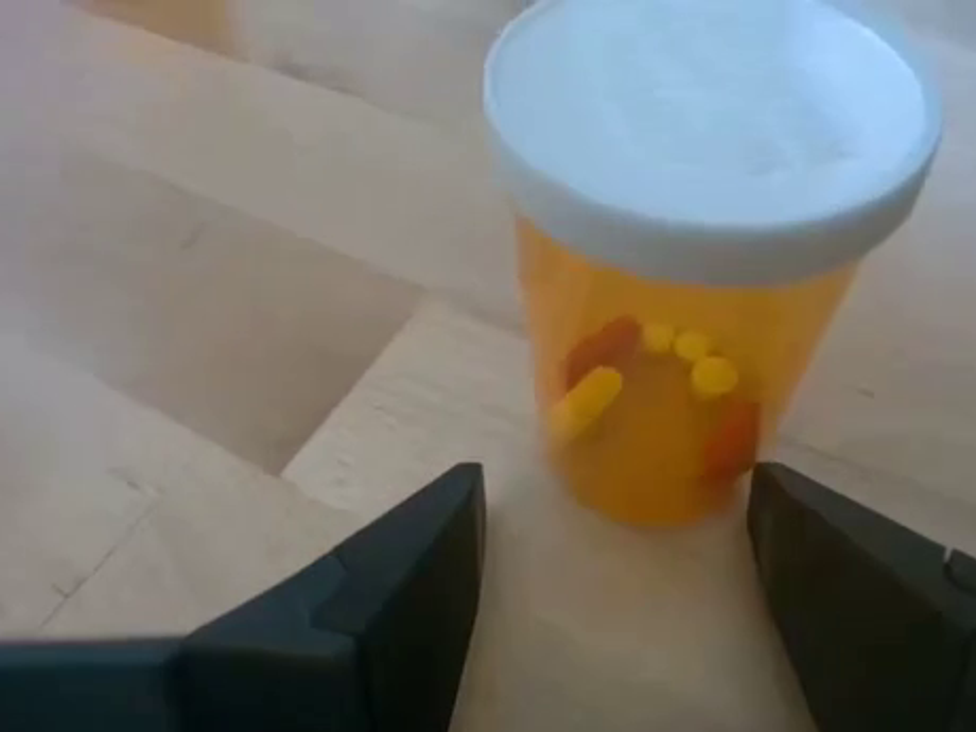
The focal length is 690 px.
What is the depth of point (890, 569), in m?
0.070
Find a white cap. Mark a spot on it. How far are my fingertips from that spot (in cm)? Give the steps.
Where the fingertips would meet: pixel (633, 498), depth ~ 10.9 cm
White cap: pixel (718, 126), depth ~ 6.6 cm
Ahead = object depth - fingertip depth = 6.6 - 10.9 = -4.3 cm
Right of the fingertips ~ 0.4 cm
Down from the fingertips ~ -4.3 cm
Straight-line distance = sqrt(ahead**2 + right**2 + down**2) = sqrt((-4.3)**2 + 0.4**2 + (-4.3)**2) = 6.1 cm
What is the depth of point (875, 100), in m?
0.066
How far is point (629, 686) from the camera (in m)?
0.096
